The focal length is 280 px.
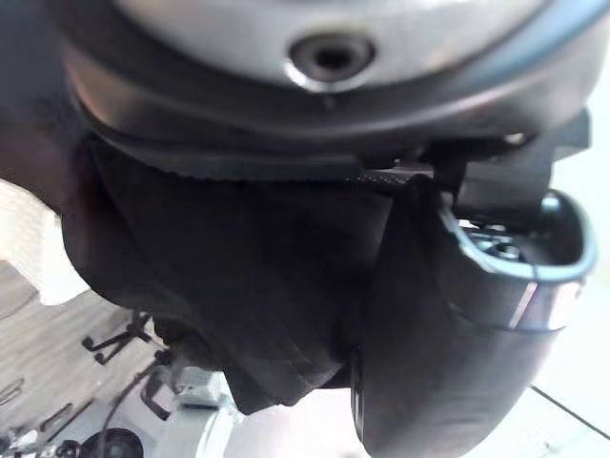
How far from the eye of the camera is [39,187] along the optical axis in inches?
3.22

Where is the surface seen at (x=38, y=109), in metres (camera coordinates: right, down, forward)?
(-0.071, -0.035, 0.071)

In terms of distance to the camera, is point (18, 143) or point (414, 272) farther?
point (18, 143)

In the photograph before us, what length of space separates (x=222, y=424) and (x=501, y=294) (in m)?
0.328

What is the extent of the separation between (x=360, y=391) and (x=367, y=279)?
1.29 inches

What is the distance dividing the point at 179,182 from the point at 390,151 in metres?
0.058

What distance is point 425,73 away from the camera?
1.57 inches

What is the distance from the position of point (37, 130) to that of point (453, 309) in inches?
4.31

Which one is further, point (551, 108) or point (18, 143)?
point (18, 143)

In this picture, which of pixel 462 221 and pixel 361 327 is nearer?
pixel 462 221

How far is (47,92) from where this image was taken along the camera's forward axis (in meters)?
0.068

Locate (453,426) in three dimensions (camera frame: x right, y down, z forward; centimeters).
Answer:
(2.9, 3.9, 6.1)

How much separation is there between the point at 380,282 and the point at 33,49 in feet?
0.311

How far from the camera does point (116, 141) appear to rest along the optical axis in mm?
54

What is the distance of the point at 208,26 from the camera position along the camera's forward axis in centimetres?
3.6

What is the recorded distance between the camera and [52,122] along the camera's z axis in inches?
2.91

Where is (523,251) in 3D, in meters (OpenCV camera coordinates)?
(0.036, 0.001, 0.049)

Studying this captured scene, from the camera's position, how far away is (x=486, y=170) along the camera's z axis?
0.046 meters

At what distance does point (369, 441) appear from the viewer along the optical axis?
0.079 meters

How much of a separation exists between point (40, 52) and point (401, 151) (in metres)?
0.083

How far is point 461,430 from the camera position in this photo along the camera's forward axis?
6.0 cm
